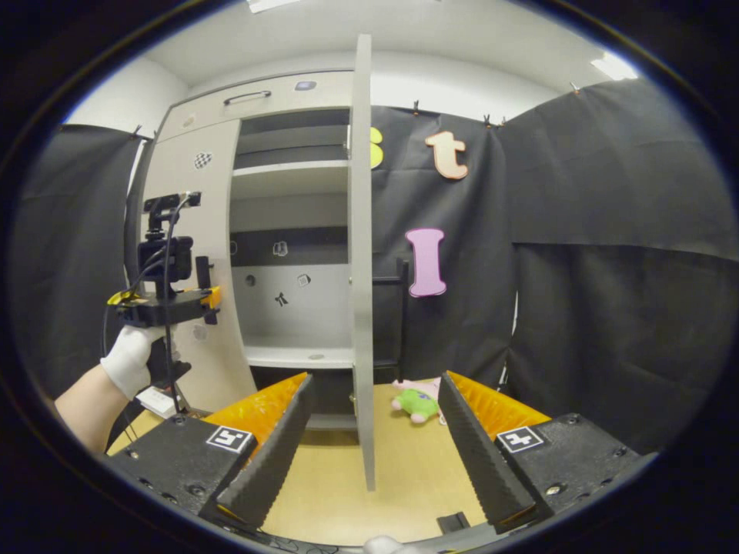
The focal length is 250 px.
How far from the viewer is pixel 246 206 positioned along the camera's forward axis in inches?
7.89

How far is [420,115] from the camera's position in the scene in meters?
0.27

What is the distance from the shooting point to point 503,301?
30.0cm

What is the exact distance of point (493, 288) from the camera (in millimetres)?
298

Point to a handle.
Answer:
[248, 96]

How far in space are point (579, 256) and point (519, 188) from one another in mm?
132

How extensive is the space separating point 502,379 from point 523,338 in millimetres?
99

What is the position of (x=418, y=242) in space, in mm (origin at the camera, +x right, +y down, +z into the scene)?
(57, -45, 281)

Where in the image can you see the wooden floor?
(410, 469)

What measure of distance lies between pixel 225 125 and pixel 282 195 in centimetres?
9.8

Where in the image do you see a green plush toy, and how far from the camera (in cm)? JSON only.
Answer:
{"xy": [415, 405], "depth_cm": 19.2}

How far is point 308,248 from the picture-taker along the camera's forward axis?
212 millimetres

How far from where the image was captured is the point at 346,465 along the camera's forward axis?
0.447ft

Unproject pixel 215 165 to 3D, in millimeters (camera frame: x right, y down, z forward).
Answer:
(-89, -74, 108)

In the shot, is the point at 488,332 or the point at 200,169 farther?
the point at 488,332

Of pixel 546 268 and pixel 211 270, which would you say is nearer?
pixel 211 270

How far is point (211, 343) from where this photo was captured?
12.5 cm

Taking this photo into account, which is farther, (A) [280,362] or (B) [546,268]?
(B) [546,268]

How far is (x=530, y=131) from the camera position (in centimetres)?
21.4

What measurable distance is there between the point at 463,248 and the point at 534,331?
0.519 ft
